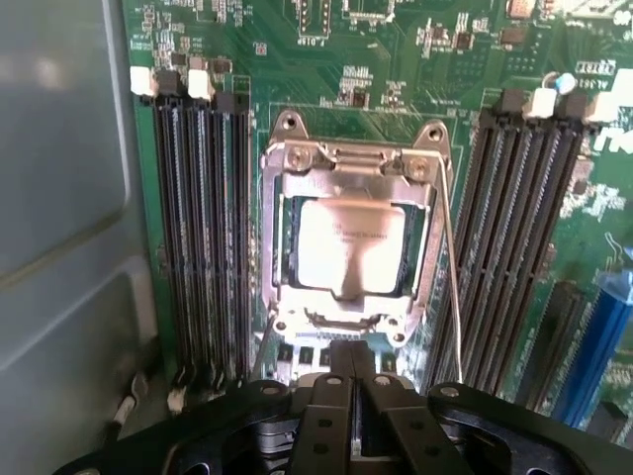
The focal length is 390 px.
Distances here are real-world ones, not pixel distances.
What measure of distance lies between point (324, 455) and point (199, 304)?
126 mm

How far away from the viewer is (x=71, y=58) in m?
0.122

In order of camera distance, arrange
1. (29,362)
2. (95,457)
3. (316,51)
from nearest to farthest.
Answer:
(95,457)
(29,362)
(316,51)

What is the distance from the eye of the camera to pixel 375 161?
0.148 metres

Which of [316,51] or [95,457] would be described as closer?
[95,457]

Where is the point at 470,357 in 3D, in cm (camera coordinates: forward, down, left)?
(18.3, 5.5, -7.3)

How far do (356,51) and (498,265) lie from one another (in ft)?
0.337

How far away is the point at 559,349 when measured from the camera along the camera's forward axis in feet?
0.567

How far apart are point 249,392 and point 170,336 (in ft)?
0.362

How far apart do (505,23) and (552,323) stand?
0.411 feet

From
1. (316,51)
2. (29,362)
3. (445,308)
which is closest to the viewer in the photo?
(29,362)

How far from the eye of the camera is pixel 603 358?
171 millimetres

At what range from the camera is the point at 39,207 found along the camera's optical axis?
0.373 ft

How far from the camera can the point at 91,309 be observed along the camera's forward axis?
0.481 feet

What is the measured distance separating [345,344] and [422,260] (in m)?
0.050

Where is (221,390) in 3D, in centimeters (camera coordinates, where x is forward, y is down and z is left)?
(19.4, 7.4, 4.8)

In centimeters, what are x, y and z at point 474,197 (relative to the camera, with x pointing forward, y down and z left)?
(15.3, -1.8, -6.2)

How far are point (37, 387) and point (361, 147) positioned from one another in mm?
137

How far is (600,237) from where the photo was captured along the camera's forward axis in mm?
159

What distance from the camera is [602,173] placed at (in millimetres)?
149

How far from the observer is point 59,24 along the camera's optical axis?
0.379 ft

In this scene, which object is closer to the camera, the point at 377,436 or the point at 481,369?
the point at 377,436

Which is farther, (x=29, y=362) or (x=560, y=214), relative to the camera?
(x=560, y=214)
